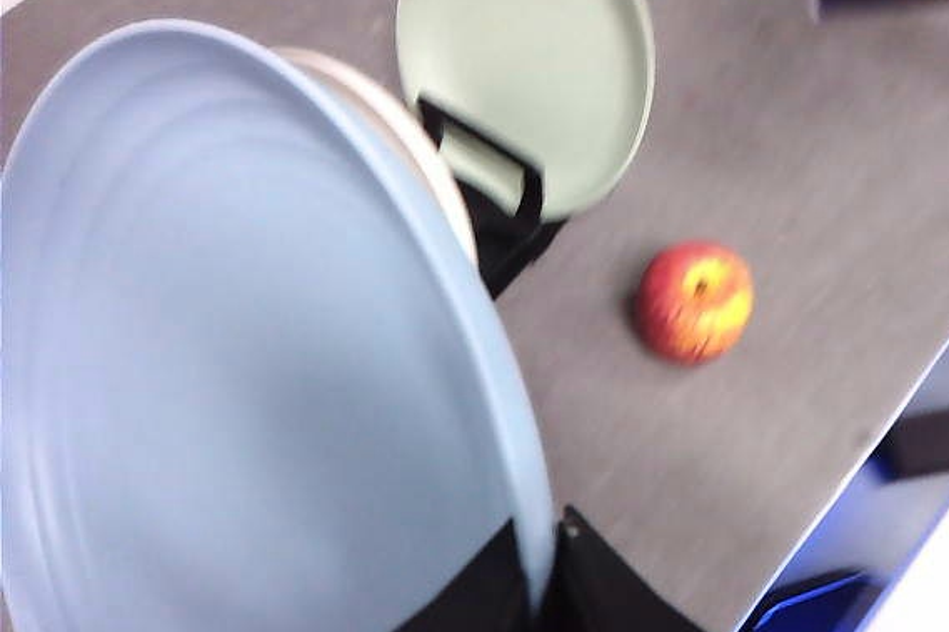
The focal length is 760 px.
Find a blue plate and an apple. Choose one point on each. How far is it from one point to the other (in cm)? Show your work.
Blue plate: pixel (269, 419), depth ≈ 18.1 cm
Apple: pixel (694, 294), depth ≈ 46.8 cm
Gap across the image ≈ 17.0 cm
Depth gap = 46.8 - 18.1 = 28.7 cm
Total distance = √(gap across the image² + depth gap²) = √(17.0² + 28.7²) = 33.4 cm
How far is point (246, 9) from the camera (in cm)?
65.1
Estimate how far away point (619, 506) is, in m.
0.470
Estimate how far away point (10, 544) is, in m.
0.218
